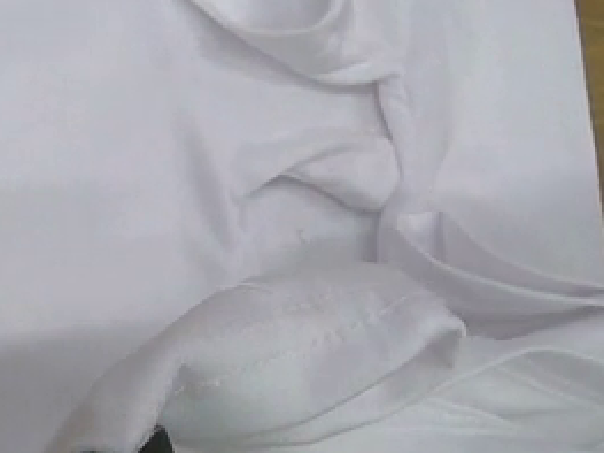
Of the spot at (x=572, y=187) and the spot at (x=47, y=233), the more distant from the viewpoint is the spot at (x=572, y=187).
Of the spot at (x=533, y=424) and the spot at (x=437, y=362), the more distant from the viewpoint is the spot at (x=533, y=424).
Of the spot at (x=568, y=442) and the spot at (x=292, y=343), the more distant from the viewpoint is the spot at (x=568, y=442).
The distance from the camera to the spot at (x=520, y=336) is 0.206 meters.
